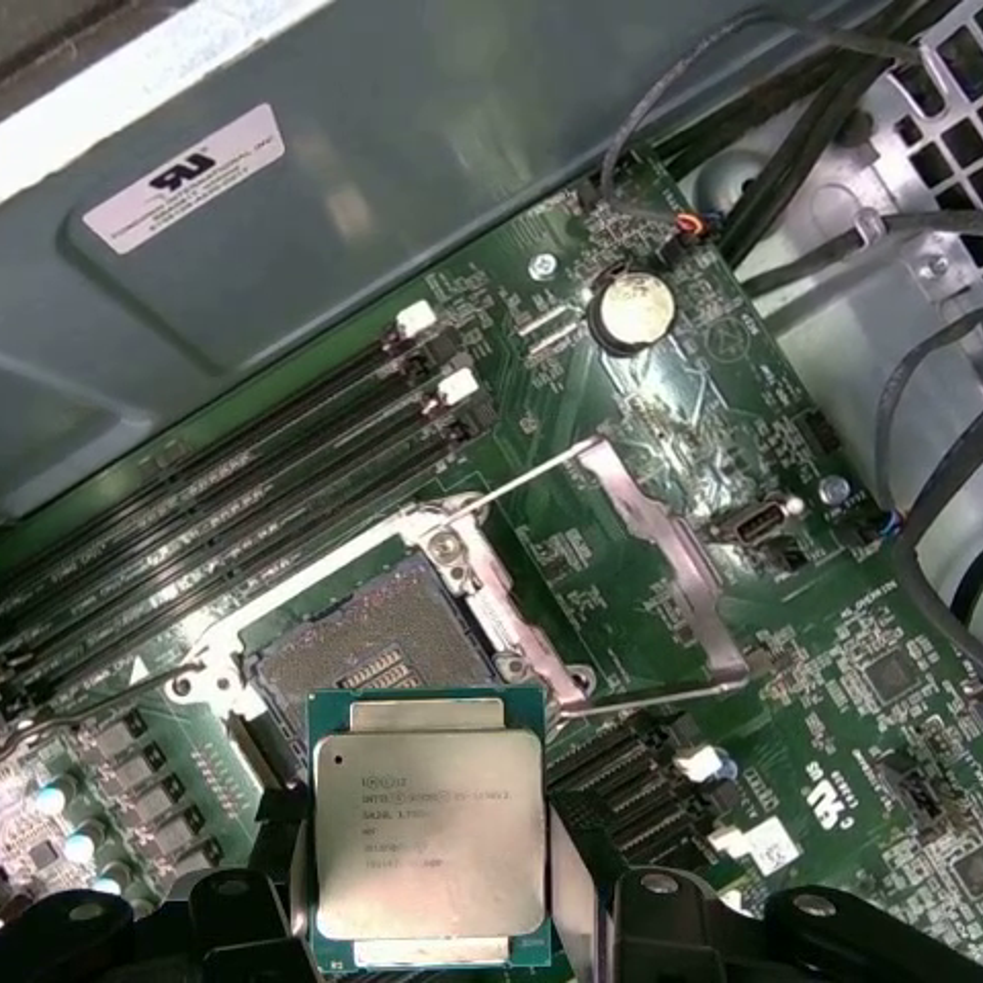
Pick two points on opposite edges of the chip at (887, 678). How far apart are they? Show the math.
Physical size: about 1.3 cm
Edge pixels: (871, 687), (915, 665)
Size in pixels = sqrt((915 - 871)^2 + (687 - 665)^2) = 49 px
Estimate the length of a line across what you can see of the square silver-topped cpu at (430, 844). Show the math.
Physical size: about 3.7 cm
Edge pixels: (429, 732), (432, 937)
Size in pixels = sqrt((432 - 429)^2 + (937 - 732)^2) = 205 px
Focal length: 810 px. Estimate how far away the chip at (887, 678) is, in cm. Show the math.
Depth = focal length * physical size / size in pixels = 810 * 1.3 / 49 = 21.5 cm
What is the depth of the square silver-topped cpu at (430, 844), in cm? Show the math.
Depth = focal length * physical size / size in pixels = 810 * 3.7 / 205 = 14.6 cm
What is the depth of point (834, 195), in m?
0.240
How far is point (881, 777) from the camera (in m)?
0.220
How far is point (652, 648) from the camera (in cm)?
22.2
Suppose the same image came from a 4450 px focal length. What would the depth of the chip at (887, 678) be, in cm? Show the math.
Depth = focal length * physical size / size in pixels = 4450 * 1.3 / 49 = 118.1 cm
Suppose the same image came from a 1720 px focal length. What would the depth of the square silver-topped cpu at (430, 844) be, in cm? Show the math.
Depth = focal length * physical size / size in pixels = 1720 * 3.7 / 205 = 31.0 cm
